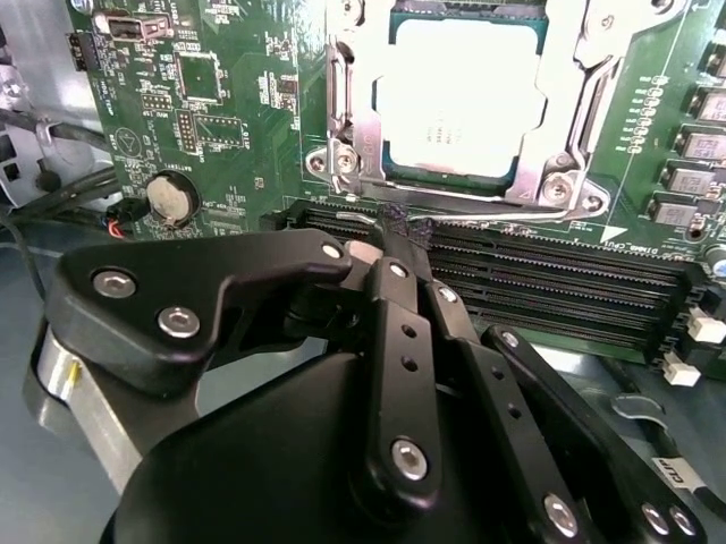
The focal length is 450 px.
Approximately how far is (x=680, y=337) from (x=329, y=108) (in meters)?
0.137

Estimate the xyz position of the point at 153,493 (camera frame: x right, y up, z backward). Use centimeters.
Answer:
(-2.4, -2.6, -5.2)

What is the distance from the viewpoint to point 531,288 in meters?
0.165

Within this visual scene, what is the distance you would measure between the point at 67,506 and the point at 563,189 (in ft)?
0.579

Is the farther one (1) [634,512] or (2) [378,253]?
(2) [378,253]

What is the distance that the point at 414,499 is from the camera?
59 millimetres

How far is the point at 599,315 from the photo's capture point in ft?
0.529

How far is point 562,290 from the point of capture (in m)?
0.161

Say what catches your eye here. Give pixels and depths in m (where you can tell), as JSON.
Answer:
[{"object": "thin wire lever", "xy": [499, 217]}, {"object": "cover", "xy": [361, 136], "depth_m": 0.147}]

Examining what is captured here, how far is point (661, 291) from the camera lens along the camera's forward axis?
5.85 inches

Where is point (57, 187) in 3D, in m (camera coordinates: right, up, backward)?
(-0.158, 0.043, -0.232)

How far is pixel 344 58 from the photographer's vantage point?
0.136m

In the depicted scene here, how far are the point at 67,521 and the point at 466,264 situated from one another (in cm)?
14.9

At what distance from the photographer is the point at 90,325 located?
67 mm

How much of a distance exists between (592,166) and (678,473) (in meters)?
0.099

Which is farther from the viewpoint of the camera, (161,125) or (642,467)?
(161,125)

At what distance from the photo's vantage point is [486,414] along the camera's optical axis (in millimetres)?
82

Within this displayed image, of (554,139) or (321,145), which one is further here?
(321,145)
